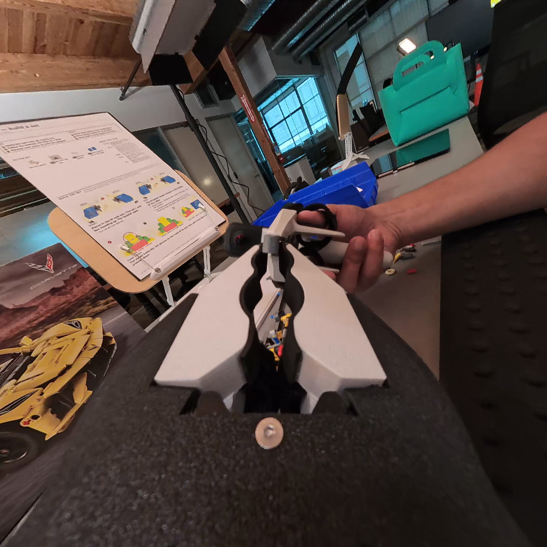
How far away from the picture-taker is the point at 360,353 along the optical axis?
0.235 ft

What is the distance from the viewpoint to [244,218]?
0.965 metres

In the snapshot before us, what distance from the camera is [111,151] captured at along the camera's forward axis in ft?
1.891

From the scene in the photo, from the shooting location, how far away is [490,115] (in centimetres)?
99.1

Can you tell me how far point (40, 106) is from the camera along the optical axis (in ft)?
9.740

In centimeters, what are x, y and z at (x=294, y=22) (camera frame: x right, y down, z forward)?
(40.0, -474.3, 432.9)

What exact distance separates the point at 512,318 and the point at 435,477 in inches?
8.11

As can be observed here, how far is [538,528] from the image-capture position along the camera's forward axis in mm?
100

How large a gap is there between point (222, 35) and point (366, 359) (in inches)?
40.32

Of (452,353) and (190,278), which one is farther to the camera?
(190,278)

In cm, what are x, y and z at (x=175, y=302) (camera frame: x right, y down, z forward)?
(-27.2, 8.2, 64.1)

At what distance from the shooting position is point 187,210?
0.605 meters

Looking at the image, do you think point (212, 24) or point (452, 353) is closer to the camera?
point (452, 353)

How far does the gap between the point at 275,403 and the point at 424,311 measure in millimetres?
184

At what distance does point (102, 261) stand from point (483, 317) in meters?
0.584

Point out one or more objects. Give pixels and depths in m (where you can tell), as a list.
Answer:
- stand [118,192]: 0.533 m
- blue bin [325,192]
- short grey beam [270,245]: 0.124 m
- black perforated mat [488,325]: 0.183 m
- table [405,257]: 0.342 m
- partly built model [278,334]

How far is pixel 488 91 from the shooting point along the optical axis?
986 millimetres

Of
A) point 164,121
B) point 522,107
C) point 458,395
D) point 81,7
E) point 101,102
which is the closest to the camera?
point 458,395
